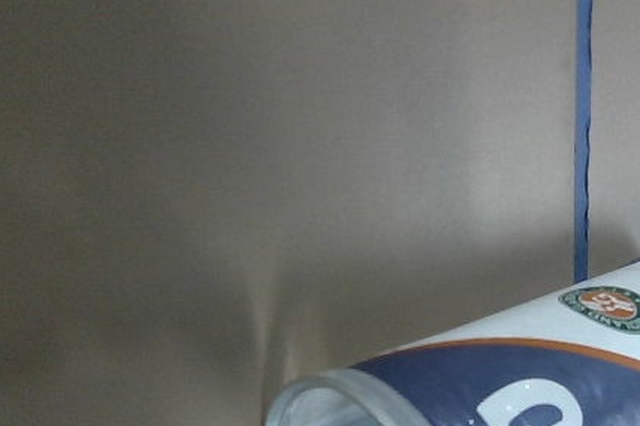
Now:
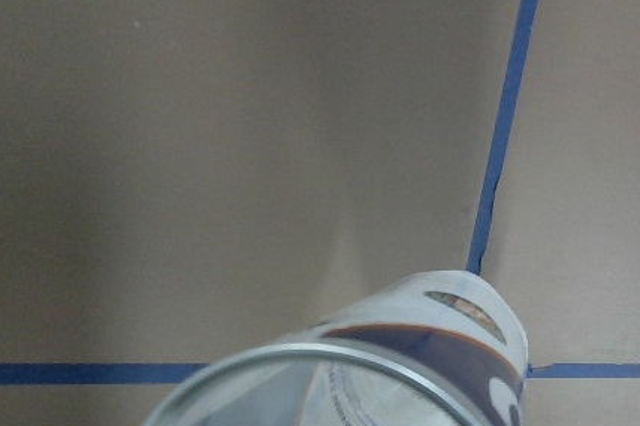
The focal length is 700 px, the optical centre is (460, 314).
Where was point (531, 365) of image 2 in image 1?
out of view
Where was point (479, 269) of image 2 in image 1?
[591, 150]
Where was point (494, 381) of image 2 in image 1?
moved
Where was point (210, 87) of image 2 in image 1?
out of view
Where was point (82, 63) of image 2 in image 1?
out of view
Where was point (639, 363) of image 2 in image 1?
out of view
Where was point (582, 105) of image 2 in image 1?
out of view
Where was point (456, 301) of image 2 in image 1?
moved
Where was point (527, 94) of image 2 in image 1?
out of view
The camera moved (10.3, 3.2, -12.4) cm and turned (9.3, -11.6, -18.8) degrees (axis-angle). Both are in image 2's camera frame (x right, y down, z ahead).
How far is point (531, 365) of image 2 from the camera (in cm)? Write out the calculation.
Match in image 1: out of view, so can't triangulate
Estimated depth ≈ 42.1 cm
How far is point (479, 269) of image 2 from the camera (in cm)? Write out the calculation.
Match in image 1: (591, 150)
Lens distortion: small
Corrected for the turn = (591, 150) rotated by (-9.3, 11.6, 18.8) degrees = (770, 335)
Disparity in x = 770 - 479 = 291 px
Pixels from centre = 770 - 460 = 310 px
Depth = (focal length * move right - pixels from centre * move ahead) / disparity = (700 * 10.3 - 310 * (-12.4)) / 291 = (7210 - (-3844)) / 291 = 11054 / 291 = 38.0 cm
